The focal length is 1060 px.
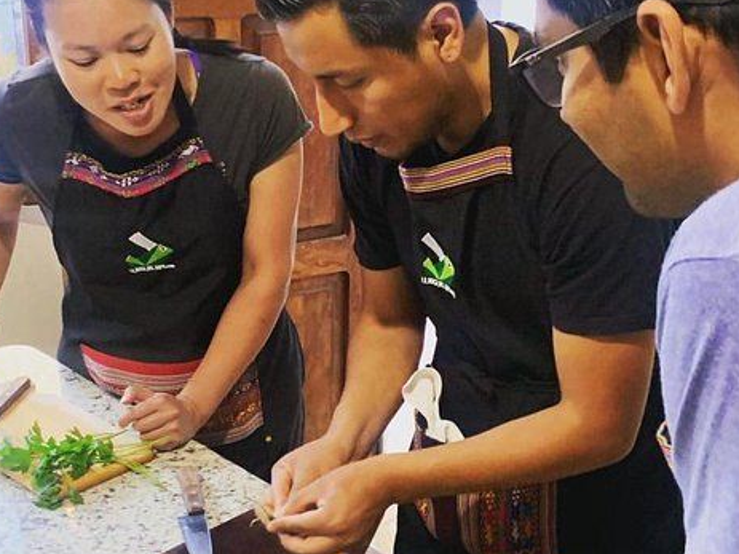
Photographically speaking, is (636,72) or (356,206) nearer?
(636,72)

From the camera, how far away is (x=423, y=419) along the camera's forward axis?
1.33m

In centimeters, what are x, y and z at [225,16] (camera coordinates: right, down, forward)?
(-30, -54, 220)

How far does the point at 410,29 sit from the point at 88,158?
641mm

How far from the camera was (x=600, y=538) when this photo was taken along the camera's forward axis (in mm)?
1235

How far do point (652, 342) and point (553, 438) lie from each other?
5.6 inches

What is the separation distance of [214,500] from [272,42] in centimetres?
129

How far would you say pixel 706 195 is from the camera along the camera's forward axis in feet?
2.32

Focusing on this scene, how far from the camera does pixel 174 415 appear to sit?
136 centimetres

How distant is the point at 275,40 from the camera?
2284 millimetres

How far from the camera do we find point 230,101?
1522 mm

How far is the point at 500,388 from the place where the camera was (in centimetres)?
123

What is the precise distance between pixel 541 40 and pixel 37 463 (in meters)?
0.81

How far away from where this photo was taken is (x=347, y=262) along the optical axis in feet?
8.13

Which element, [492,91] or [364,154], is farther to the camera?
[364,154]

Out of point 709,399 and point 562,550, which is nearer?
point 709,399

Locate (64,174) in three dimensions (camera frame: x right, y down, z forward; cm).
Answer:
(-43, -14, 151)

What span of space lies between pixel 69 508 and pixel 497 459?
49 centimetres

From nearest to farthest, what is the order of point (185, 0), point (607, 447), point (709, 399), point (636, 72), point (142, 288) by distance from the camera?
point (709, 399), point (636, 72), point (607, 447), point (142, 288), point (185, 0)

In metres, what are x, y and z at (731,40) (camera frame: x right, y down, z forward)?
(0.21, -0.14, 0.61)

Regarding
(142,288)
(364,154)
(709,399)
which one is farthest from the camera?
(142,288)

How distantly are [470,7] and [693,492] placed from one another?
63 cm

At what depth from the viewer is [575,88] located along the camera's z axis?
719mm
